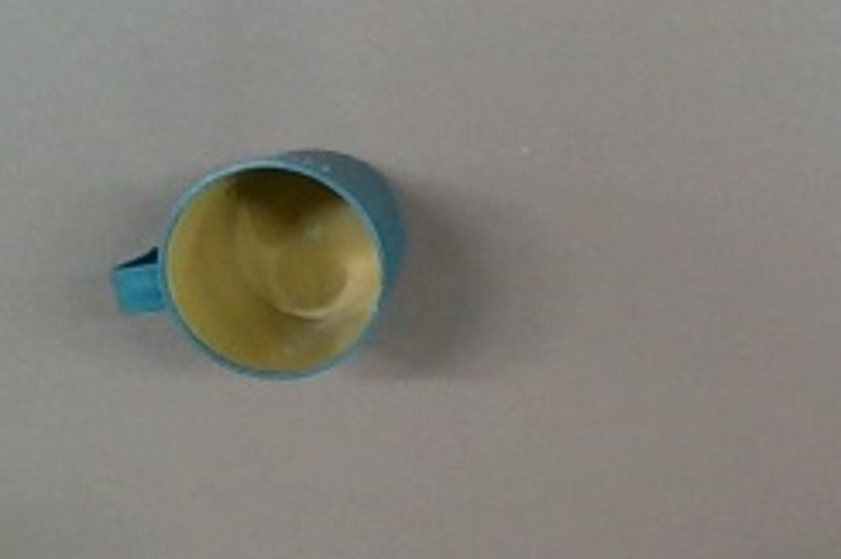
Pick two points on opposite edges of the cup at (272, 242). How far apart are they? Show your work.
Actual size ≈ 8.8 cm
Endpoints: (213, 355), (321, 152)
Size in the image = √((321 - 213)² + (355 - 152)²) = 230 px
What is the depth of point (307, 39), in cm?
55.5
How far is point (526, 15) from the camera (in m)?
0.554
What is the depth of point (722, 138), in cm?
56.8
